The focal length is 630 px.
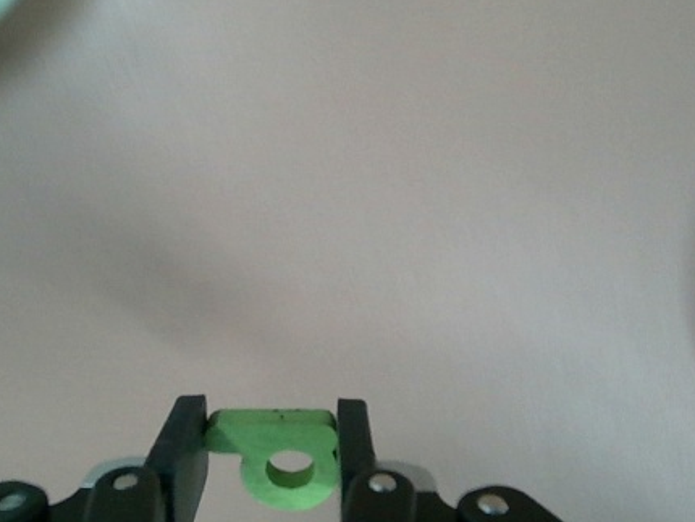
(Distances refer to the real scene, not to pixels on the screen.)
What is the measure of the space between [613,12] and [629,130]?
4.7cm

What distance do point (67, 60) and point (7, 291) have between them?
3.66 inches

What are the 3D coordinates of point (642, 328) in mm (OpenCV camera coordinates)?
(117, 27, 257)

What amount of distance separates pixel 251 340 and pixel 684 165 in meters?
0.18

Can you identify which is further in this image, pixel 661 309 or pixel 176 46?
pixel 661 309

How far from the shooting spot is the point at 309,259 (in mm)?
245

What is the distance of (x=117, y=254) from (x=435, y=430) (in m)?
0.14

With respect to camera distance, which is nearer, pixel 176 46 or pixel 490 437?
pixel 176 46

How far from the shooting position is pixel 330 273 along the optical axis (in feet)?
0.81

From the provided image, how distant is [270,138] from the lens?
9.44 inches

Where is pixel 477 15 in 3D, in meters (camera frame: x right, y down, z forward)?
(0.051, -0.096, 0.242)

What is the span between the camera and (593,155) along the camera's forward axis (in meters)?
0.25

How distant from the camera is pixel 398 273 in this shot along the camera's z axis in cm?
24.8

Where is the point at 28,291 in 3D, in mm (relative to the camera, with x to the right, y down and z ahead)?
(-125, 12, 238)

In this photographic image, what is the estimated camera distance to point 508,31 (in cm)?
24.3

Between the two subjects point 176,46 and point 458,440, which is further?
point 458,440

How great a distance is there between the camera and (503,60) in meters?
0.24

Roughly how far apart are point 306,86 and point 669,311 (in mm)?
169

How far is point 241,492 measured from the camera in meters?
0.25

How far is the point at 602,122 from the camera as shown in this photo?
24.9cm

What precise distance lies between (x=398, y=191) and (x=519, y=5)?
8.7 centimetres
